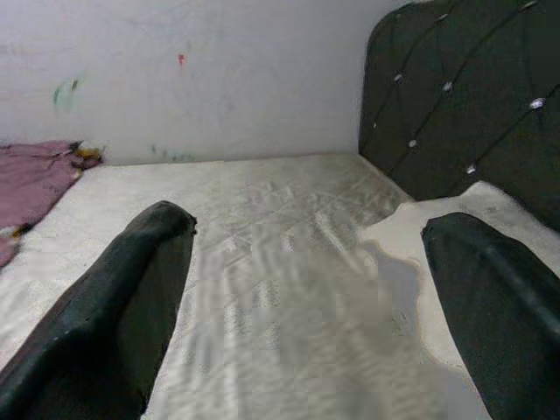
1. Can you tell if the spot at (182, 331) is closer to the camera than the spot at (313, 269)? (Y/N)
Y
2. Quick one: depth of the spot at (158, 238), in millimetres?
77
3. Let me know the depth of the spot at (377, 261). [millimetres]
721
